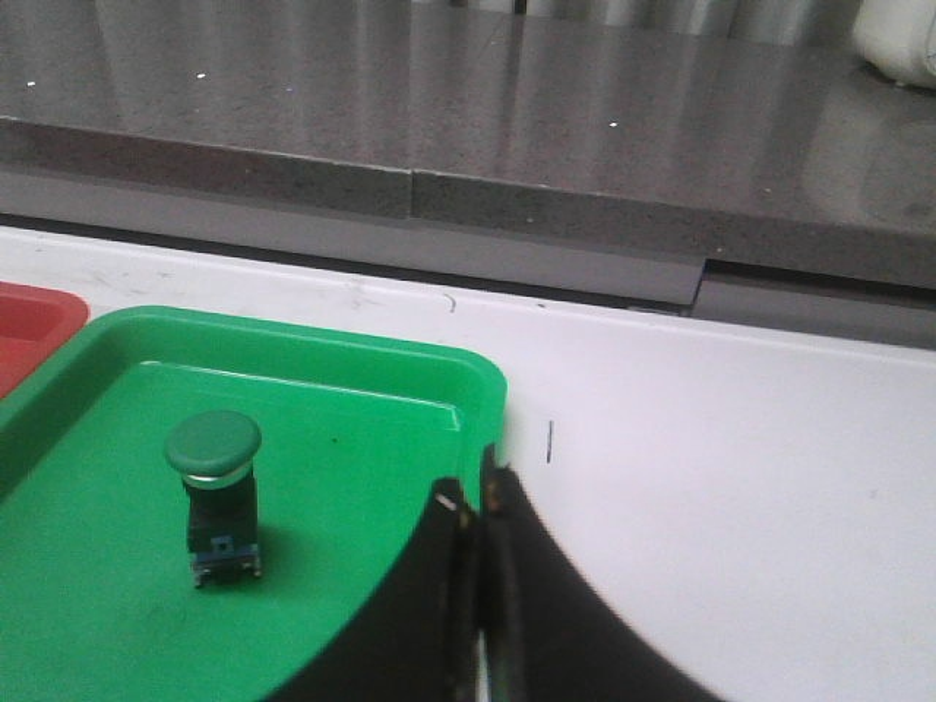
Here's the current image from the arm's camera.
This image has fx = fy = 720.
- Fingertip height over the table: 198 mm
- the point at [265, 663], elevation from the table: 0 mm
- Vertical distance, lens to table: 289 mm
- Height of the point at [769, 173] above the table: 95 mm
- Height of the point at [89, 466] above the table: 0 mm
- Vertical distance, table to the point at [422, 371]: 21 mm
